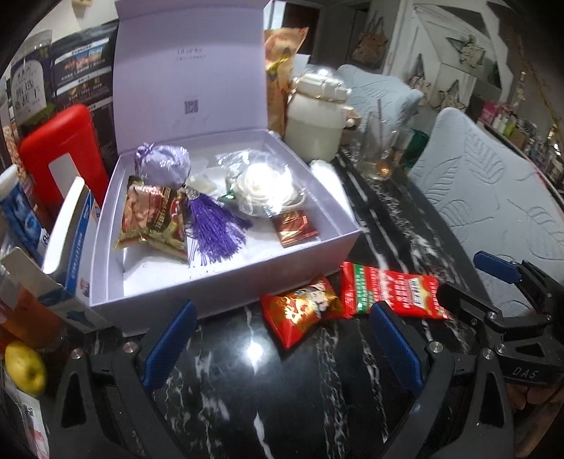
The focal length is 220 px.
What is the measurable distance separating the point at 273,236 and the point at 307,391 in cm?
15.7

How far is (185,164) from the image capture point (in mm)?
206

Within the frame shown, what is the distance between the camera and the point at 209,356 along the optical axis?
147 mm

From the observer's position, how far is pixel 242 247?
8.57 inches

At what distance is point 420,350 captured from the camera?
6.5 centimetres

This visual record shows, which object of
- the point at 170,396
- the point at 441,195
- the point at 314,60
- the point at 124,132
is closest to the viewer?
the point at 170,396

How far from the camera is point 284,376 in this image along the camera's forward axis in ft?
0.47

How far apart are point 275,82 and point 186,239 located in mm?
259

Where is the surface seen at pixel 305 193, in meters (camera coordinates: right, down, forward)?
(0.026, -0.048, 0.227)

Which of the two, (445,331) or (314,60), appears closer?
(445,331)

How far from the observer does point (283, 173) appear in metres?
0.23

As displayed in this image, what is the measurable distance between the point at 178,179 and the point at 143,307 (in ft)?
0.44

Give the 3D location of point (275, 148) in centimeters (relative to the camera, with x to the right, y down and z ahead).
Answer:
(-0.7, -12.7, 28.6)

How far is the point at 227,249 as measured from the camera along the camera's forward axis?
0.21 metres

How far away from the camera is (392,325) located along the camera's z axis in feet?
0.28

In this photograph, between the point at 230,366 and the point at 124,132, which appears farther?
the point at 124,132

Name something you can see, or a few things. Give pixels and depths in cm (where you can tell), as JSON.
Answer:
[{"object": "red canister", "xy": [58, 148]}, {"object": "purple tasselled pouch", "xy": [164, 164], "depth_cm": 19.3}, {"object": "nut snack bag", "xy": [153, 219], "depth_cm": 17.8}, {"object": "small brown sachet", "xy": [294, 228], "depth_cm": 23.3}, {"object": "small red snack packet", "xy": [301, 314], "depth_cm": 14.9}, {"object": "long red packet", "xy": [390, 293], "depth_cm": 19.4}]

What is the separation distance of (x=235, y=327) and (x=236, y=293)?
0.108 ft
